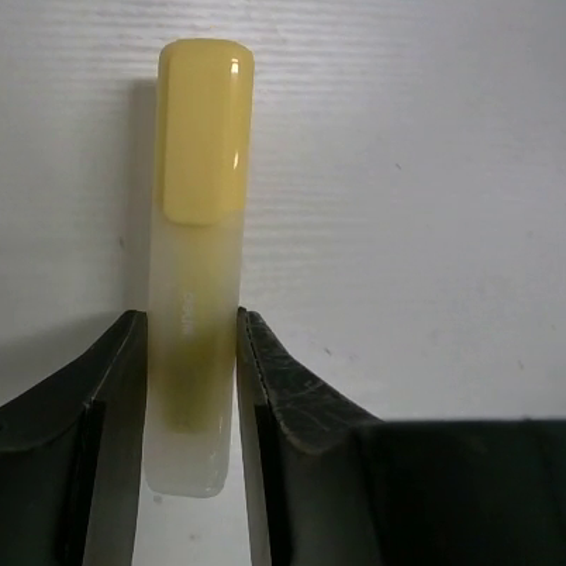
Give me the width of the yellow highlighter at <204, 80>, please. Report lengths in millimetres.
23 mm.
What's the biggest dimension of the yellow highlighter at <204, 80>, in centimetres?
11.7 cm.
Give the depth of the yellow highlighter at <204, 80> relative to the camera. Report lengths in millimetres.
129 mm.
